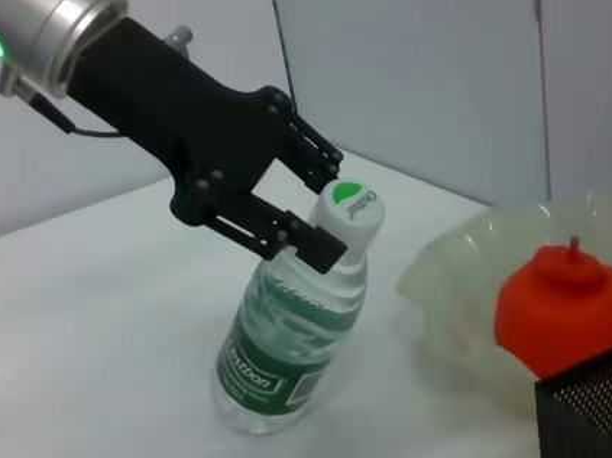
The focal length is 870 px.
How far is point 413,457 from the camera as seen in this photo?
47.7 cm

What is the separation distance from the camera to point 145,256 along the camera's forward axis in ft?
2.558

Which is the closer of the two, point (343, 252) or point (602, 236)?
point (343, 252)

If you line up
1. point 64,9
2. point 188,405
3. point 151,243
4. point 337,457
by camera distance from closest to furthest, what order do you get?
point 64,9
point 337,457
point 188,405
point 151,243

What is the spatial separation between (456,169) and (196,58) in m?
0.322

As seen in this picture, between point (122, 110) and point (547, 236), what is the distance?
1.095ft

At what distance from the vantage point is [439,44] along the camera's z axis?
73.1cm

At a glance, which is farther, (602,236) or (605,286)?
(602,236)

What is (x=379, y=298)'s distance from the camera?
0.642 metres

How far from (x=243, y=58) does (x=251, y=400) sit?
55.8 cm

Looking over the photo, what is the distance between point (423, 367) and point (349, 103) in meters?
0.412

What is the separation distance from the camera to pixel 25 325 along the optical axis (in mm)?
699

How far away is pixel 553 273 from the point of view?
0.506 metres

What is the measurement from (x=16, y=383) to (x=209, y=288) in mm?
161

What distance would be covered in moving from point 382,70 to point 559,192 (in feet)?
0.761

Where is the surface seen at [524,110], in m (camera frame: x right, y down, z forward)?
(0.166, -0.090, 0.668)

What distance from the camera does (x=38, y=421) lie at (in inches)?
22.56

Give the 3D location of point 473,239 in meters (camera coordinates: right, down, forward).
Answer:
(0.114, 0.007, 0.589)

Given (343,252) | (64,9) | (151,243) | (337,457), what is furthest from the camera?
(151,243)

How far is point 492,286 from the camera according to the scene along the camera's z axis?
580 mm

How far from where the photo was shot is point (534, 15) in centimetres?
62.1

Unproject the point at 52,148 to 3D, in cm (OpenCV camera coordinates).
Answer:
(-25.4, -8.1, 89.5)

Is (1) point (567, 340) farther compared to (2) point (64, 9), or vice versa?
(1) point (567, 340)
